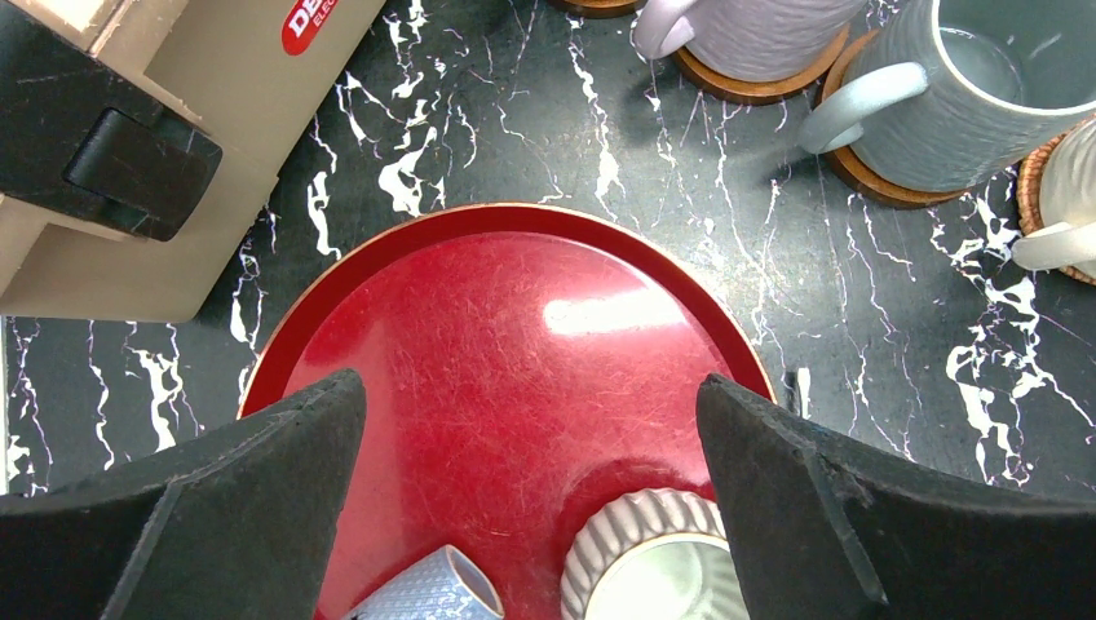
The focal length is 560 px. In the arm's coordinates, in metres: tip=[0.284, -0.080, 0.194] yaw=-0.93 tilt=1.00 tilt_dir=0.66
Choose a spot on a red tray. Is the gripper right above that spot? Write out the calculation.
Red tray: at (534, 339)
Spot straight below the gripper: (543, 383)
Gap right in the image ≈ -0.006 m
Gap up in the image ≈ 0.026 m
Image right, in the arm's axes = (cos(yaw), sin(yaw)) = (cos(-0.93), sin(-0.93)) = (0.598, -0.802)
Image up, in the arm's axes = (-sin(yaw), cos(yaw)) = (0.802, 0.598)
Move = gap right * image right + gap up * image up = -0.006 * (0.598, -0.802) + 0.026 * (0.802, 0.598) = (0.017, 0.020) m
Target = tip + move = (0.284, -0.080) + (0.017, 0.020) = (0.301, -0.060) m
Length of the move = sqrt(0.017^2 + 0.020^2) = 0.026 m
Lined up (within 0.02 m)? 0.026 >= 0.02, so no
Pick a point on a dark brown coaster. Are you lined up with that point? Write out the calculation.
Dark brown coaster: at (755, 93)
Spot straight below the gripper: (543, 383)
Gap right in the image ≈ 0.125 m
Gap up in the image ≈ 0.170 m
Image right, in the arm's axes = (cos(yaw), sin(yaw)) = (cos(-0.93), sin(-0.93)) = (0.598, -0.802)
Image up, in the arm's axes = (-sin(yaw), cos(yaw)) = (0.802, 0.598)
Move = gap right * image right + gap up * image up = 0.125 * (0.598, -0.802) + 0.170 * (0.802, 0.598) = (0.211, 0.001) m
Target = tip + move = (0.284, -0.080) + (0.211, 0.001) = (0.495, -0.079) m
Length of the move = sqrt(0.211^2 + 0.001^2) = 0.211 m
Lined up (within 0.02 m)? 0.211 >= 0.02, so no
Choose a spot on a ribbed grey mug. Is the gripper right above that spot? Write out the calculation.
Ribbed grey mug: at (923, 106)
Spot straight below the gripper: (543, 383)
Gap right in the image ≈ 0.180 m
Gap up in the image ≈ 0.129 m
Image right, in the arm's axes = (cos(yaw), sin(yaw)) = (cos(-0.93), sin(-0.93)) = (0.598, -0.802)
Image up, in the arm's axes = (-sin(yaw), cos(yaw)) = (0.802, 0.598)
Move = gap right * image right + gap up * image up = 0.180 * (0.598, -0.802) + 0.129 * (0.802, 0.598) = (0.211, -0.067) m
Target = tip + move = (0.284, -0.080) + (0.211, -0.067) = (0.495, -0.147) m
Length of the move = sqrt(0.211^2 + (-0.067)^2) = 0.221 m
Lined up (within 0.02 m)? 0.221 >= 0.02, so no
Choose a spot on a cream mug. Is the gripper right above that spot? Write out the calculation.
Cream mug: at (755, 39)
Spot straight below the gripper: (543, 383)
Gap right in the image ≈ 0.111 m
Gap up in the image ≈ 0.177 m
Image right, in the arm's axes = (cos(yaw), sin(yaw)) = (cos(-0.93), sin(-0.93)) = (0.598, -0.802)
Image up, in the arm's axes = (-sin(yaw), cos(yaw)) = (0.802, 0.598)
Move = gap right * image right + gap up * image up = 0.111 * (0.598, -0.802) + 0.177 * (0.802, 0.598) = (0.208, 0.017) m
Target = tip + move = (0.284, -0.080) + (0.208, 0.017) = (0.492, -0.063) m
Length of the move = sqrt(0.208^2 + 0.017^2) = 0.209 m
Lined up (within 0.02 m)? 0.209 >= 0.02, so no
